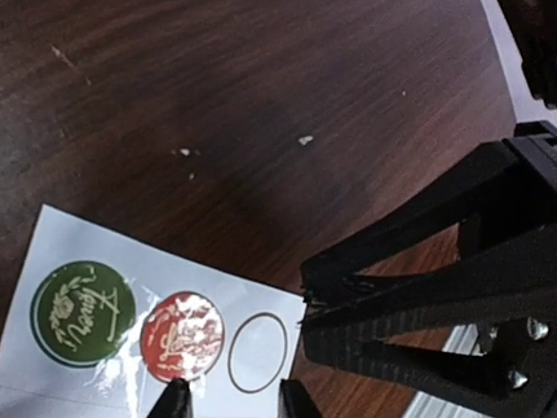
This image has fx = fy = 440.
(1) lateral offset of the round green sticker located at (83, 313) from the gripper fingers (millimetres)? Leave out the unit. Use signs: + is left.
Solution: 45
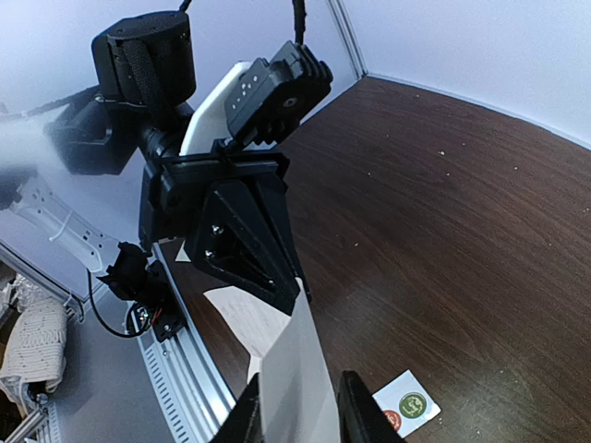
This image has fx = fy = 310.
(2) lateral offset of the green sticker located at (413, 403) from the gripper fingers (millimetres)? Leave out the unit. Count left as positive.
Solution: -130
